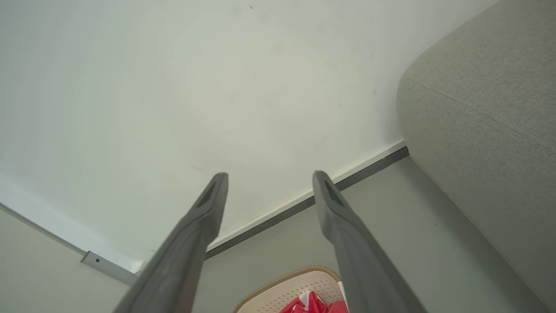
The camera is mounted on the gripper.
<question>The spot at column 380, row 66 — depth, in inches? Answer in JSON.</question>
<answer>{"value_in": 20}</answer>
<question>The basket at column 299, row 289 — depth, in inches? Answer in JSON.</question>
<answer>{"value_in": 20}</answer>
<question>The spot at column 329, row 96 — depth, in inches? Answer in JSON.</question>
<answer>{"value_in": 22}</answer>
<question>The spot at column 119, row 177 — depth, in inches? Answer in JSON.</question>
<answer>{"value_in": 26}</answer>
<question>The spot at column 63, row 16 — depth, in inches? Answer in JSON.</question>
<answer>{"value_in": 17}</answer>
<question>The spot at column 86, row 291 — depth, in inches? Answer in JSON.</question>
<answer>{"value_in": 27}</answer>
